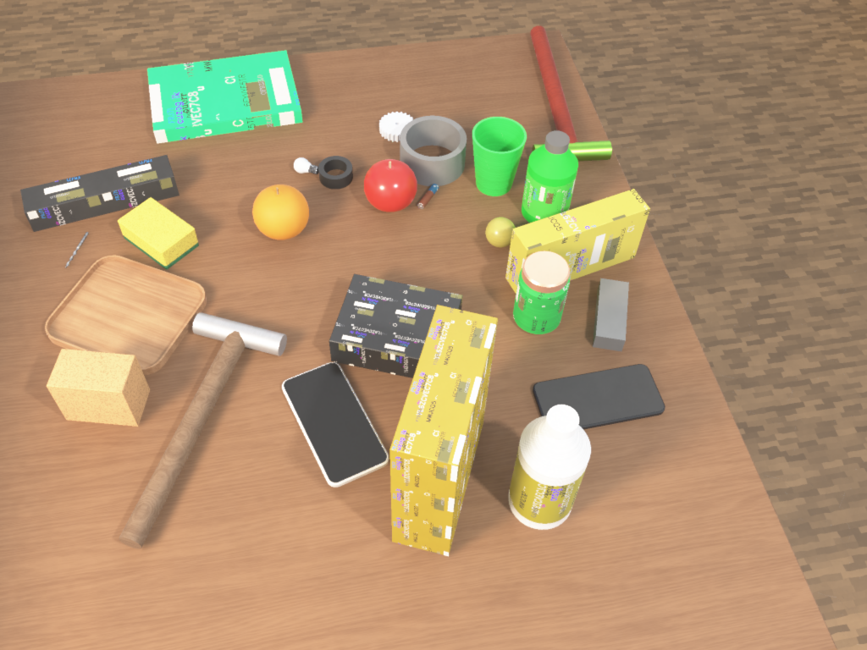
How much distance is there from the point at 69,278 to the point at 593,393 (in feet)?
2.205

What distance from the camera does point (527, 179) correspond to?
117.6cm

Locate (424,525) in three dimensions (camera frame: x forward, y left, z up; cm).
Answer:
(88.4, 0.9, -19.8)

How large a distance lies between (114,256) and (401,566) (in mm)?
552

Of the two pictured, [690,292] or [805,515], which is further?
[690,292]

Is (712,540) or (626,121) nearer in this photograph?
(712,540)

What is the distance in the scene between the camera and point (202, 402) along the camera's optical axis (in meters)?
1.005

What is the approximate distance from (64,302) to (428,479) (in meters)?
0.566

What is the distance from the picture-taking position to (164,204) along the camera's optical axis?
47.98 inches

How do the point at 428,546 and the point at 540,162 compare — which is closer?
the point at 428,546

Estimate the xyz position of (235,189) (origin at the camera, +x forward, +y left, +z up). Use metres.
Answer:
(1.239, 0.274, 0.188)

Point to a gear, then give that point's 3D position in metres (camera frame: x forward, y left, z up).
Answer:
(394,125), at (1.307, 0.058, 0.292)

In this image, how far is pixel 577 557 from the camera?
0.934 metres

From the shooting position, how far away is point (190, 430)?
3.230ft

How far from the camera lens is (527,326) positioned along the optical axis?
1.090m

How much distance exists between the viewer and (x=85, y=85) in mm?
1362

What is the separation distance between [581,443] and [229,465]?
0.391 meters

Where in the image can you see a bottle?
[549, 179]

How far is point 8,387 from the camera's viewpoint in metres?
1.039
